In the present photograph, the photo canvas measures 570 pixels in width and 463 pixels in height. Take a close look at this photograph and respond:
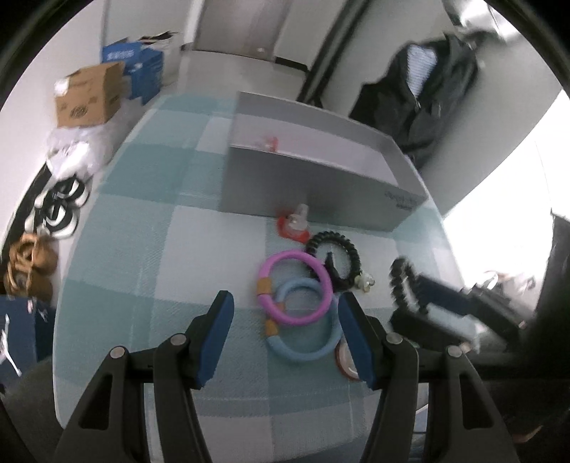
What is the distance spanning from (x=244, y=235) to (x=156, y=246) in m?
0.067

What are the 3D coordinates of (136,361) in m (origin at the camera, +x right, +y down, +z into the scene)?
(-0.057, 0.046, 0.062)

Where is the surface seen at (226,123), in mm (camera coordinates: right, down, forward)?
(-70, -143, 228)

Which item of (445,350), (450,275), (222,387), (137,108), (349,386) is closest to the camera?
(445,350)

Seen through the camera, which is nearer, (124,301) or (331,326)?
(124,301)

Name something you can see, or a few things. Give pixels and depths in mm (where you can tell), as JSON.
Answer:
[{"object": "black coil band", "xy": [351, 253]}, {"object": "grey box", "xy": [317, 192], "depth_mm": 158}, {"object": "pink ring", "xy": [322, 276]}, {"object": "blue ring", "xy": [306, 350]}, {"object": "checked cloth", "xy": [160, 231], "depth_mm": 140}]

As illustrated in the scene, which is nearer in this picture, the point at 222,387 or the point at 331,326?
the point at 222,387

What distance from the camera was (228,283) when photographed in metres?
0.141

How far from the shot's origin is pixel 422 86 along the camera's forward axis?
30.7cm

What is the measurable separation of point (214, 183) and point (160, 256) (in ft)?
0.263

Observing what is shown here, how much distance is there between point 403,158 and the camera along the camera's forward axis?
20.2cm

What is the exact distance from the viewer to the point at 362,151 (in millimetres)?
236

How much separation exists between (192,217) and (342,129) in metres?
0.176

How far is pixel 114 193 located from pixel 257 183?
0.399 feet

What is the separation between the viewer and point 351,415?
11.5 centimetres

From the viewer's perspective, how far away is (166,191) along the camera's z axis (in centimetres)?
15.7

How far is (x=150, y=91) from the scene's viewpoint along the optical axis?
31.04 inches

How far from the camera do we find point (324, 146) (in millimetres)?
228
